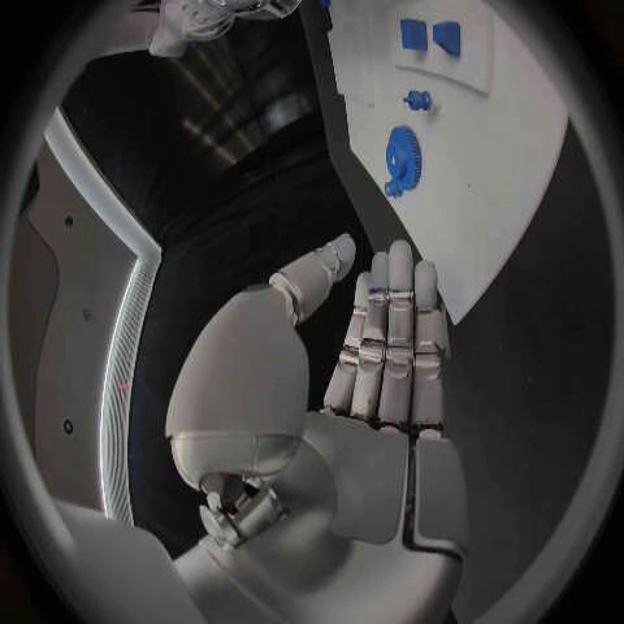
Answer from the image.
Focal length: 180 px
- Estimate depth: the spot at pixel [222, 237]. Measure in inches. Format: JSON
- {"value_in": 49.8}
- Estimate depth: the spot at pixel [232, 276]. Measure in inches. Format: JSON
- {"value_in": 42.1}
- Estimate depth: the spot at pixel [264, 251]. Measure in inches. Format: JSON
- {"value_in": 41.8}
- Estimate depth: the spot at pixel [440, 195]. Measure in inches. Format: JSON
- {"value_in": 5.2}
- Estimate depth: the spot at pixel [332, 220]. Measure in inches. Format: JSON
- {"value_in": 38.3}
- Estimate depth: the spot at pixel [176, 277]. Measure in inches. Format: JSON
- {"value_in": 50.7}
